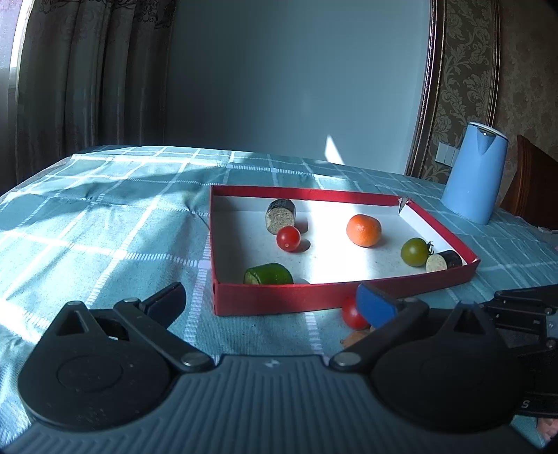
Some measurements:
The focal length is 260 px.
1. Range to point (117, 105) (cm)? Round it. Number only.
81
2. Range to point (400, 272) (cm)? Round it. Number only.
26
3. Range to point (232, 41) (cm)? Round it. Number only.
100
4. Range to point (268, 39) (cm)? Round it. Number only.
98
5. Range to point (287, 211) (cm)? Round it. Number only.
29
